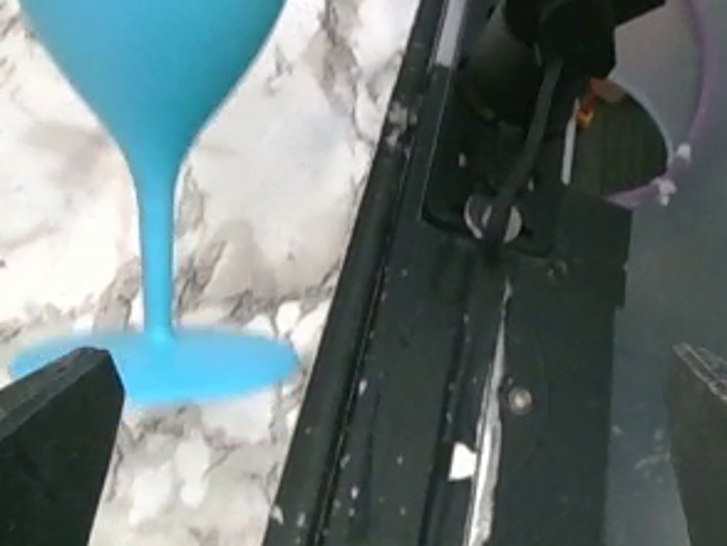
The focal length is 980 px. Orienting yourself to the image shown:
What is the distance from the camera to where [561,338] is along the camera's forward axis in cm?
47.4

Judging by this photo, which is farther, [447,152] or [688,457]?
[447,152]

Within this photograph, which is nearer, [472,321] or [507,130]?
[472,321]

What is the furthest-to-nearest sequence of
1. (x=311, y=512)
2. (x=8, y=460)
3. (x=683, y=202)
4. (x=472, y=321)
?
(x=683, y=202) > (x=472, y=321) > (x=311, y=512) > (x=8, y=460)

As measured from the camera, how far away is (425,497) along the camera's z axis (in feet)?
1.37

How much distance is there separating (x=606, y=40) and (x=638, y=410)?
177 mm

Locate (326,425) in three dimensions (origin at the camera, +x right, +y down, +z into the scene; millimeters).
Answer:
(-15, 65, 421)

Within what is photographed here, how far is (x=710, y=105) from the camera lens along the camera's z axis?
0.60 m

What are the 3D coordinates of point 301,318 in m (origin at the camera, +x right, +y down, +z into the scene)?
(-0.027, 0.020, 0.442)

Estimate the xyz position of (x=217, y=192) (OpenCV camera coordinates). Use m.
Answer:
(-0.068, -0.038, 0.462)

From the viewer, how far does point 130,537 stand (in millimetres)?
375

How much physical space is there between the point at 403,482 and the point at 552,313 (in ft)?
0.40

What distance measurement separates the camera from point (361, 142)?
50.3cm

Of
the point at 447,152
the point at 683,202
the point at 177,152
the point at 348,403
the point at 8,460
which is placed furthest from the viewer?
the point at 683,202

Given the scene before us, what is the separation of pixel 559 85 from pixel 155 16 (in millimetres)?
293

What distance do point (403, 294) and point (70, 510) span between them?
1.105 ft

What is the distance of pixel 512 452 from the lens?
43.5 centimetres

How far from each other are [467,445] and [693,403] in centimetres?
30.7

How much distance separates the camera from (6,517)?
11.4cm

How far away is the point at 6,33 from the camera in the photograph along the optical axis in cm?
47.3

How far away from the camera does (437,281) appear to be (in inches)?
18.65

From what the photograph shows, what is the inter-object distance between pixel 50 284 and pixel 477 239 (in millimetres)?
203

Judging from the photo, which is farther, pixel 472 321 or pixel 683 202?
pixel 683 202
